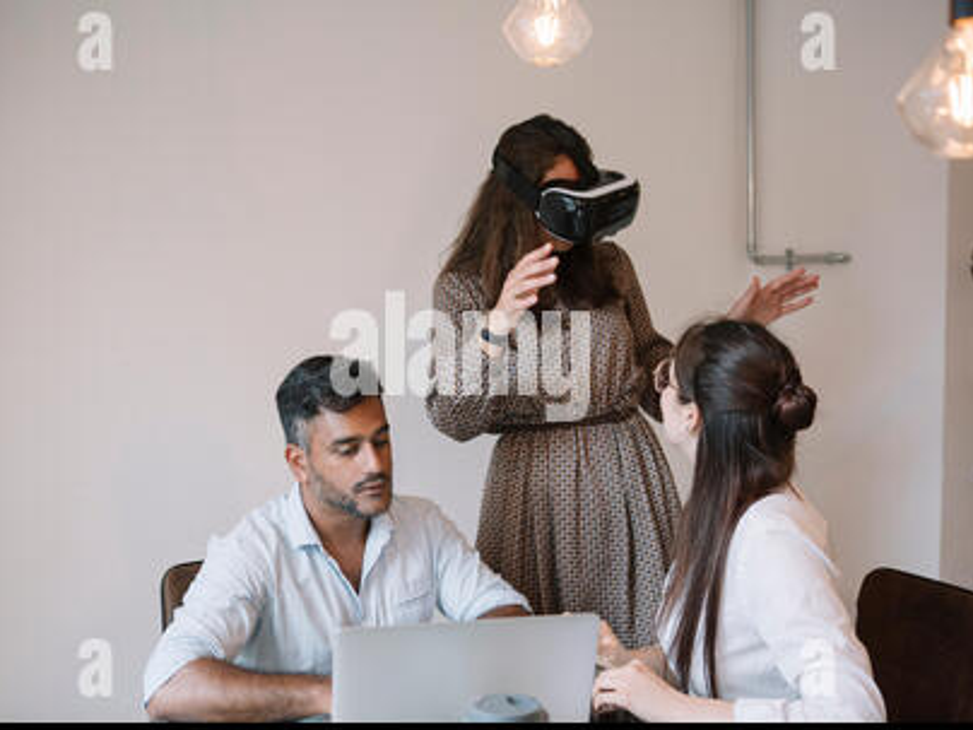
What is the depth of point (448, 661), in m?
1.230
